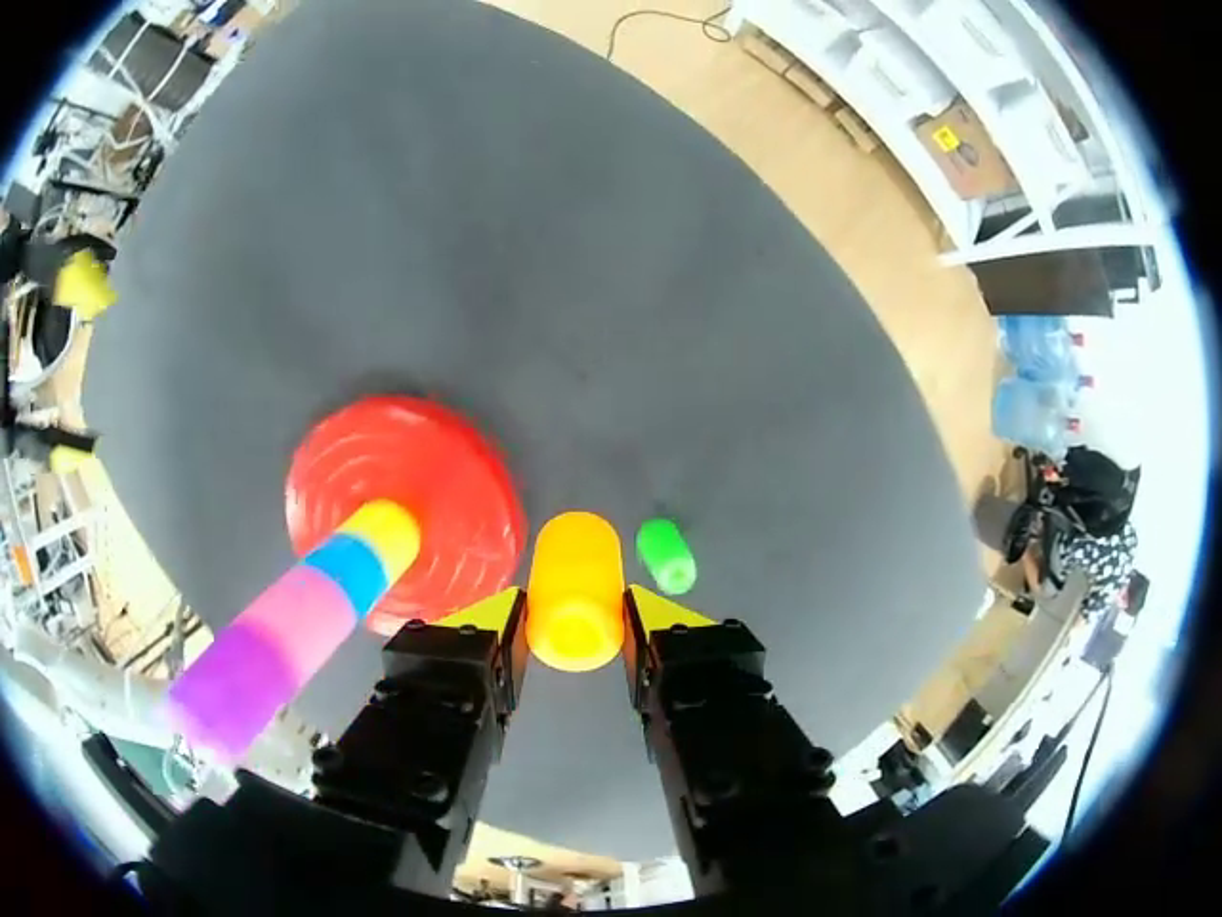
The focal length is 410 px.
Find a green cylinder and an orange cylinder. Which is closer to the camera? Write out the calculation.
Green cylinder: pixel (663, 553), depth ≈ 22.0 cm
Orange cylinder: pixel (575, 587), depth ≈ 9.9 cm
Compare the depths: 9.9 < 22.0
Closer: orange cylinder
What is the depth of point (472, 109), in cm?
19.3
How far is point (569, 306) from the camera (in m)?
0.23
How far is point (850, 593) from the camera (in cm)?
27.7
